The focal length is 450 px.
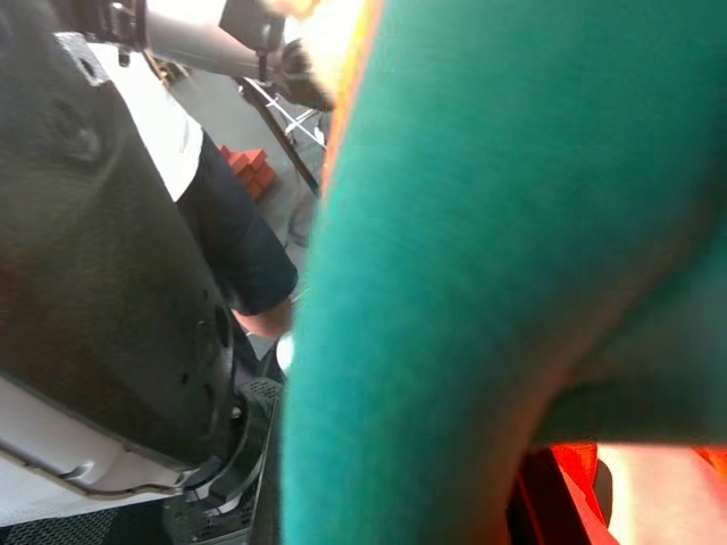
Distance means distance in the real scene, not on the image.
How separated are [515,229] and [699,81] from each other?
3.5 centimetres

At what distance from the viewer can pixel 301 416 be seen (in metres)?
0.048

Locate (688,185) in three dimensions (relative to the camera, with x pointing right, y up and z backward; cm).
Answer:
(4.9, 1.3, -6.6)

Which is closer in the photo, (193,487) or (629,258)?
(629,258)

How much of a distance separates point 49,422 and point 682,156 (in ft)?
0.601

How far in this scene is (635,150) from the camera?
63mm

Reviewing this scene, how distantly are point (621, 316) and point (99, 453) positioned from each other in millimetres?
179

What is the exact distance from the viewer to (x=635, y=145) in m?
0.063

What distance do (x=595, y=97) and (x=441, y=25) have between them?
2.4 centimetres

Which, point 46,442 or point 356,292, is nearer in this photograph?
point 356,292

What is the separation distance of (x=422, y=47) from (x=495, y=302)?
0.136 feet

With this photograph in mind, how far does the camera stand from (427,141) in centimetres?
6.2

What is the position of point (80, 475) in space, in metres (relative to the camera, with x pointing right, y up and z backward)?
(-0.103, -0.075, -0.164)

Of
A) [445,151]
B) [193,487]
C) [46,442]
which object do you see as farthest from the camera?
[193,487]

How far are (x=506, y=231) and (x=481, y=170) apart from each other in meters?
0.011

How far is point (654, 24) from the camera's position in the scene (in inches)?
2.41

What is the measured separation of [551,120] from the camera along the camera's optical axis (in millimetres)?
62

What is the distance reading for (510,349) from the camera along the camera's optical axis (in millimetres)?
56

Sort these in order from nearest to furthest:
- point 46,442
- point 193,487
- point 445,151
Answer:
point 445,151 → point 46,442 → point 193,487

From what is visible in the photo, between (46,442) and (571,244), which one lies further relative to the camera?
(46,442)

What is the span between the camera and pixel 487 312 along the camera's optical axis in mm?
74

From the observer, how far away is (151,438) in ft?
0.607

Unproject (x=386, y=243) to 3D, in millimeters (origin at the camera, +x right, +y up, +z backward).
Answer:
(4, 4, -68)
